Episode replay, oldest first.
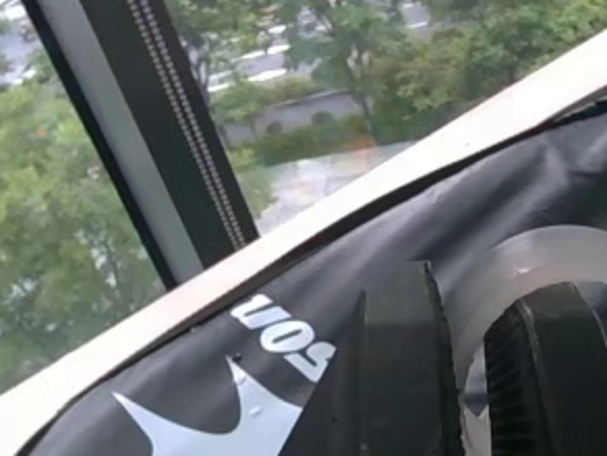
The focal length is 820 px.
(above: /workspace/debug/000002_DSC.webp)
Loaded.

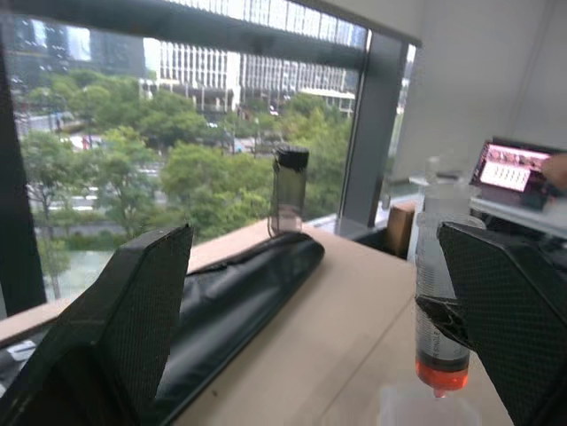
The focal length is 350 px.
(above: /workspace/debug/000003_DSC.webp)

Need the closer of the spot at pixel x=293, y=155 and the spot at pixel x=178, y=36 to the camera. the spot at pixel x=293, y=155
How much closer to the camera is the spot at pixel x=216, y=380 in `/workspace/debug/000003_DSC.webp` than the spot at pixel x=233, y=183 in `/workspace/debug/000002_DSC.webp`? 42.5 cm
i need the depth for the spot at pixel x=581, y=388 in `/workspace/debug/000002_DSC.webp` ~7.1 cm
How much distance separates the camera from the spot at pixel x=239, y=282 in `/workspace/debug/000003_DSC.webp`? ~51.2 cm
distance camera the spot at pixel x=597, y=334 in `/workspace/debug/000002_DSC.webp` ~7.7 cm
